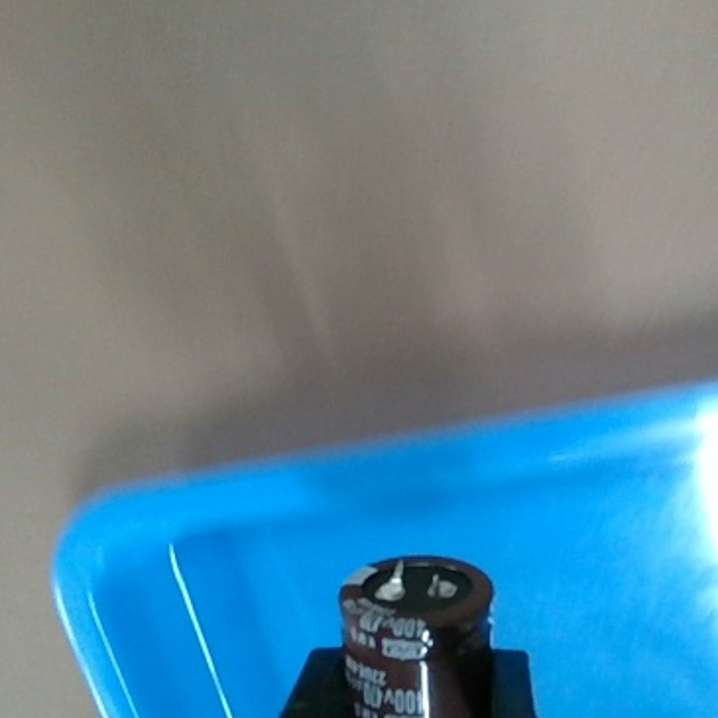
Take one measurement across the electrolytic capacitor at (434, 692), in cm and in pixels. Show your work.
Physical span ≈ 2.5 cm
Edges: (349, 692), (488, 692)
Apparent span = 488 - 349 = 139 px
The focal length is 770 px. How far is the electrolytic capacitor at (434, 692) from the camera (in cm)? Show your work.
Depth = focal length × physical span / apparent span = 770 × 2.5 / 139 = 13.8 cm
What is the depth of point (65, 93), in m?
0.212
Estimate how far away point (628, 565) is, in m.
0.231
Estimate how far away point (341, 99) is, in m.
0.204
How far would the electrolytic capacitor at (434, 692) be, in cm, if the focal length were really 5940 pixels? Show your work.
Depth = focal length × physical span / apparent span = 5940 × 2.5 / 139 = 106.8 cm
